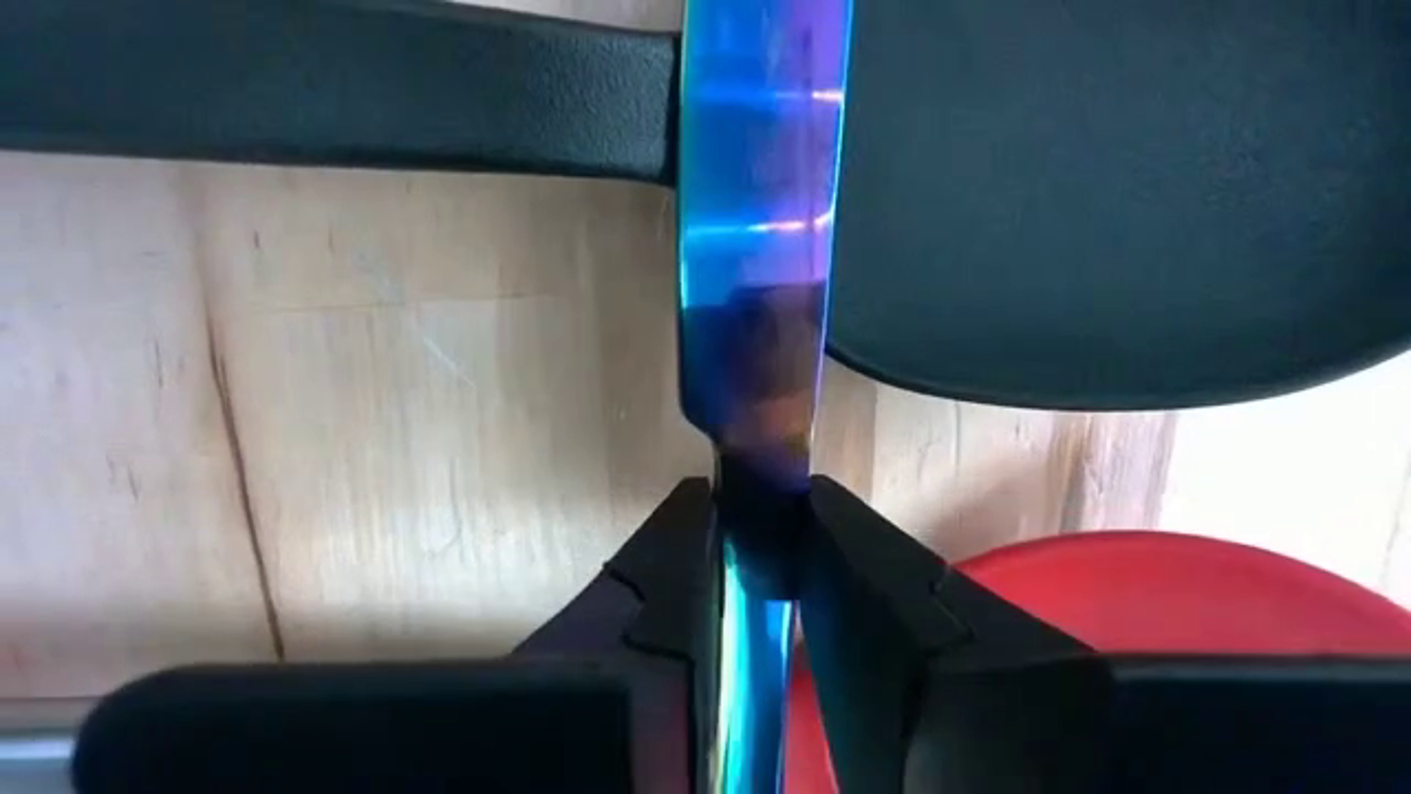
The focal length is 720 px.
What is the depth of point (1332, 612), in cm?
11.7
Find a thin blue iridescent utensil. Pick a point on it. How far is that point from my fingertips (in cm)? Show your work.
Where the fingertips would meet: pixel (772, 517), depth ≈ 10.9 cm
Thin blue iridescent utensil: pixel (766, 45), depth ≈ 7.6 cm
Forward = object depth - fingertip depth = 7.6 - 10.9 = -3.3 cm
Right of the fingertips ≈ -0.4 cm
Down from the fingertips ≈ -5.6 cm
Total distance = √(forward² + right² + down²) = √((-3.3)² + (-0.4)² + (-5.6)²) = 6.5 cm
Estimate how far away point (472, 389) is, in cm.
10.1
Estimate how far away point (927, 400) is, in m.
0.114
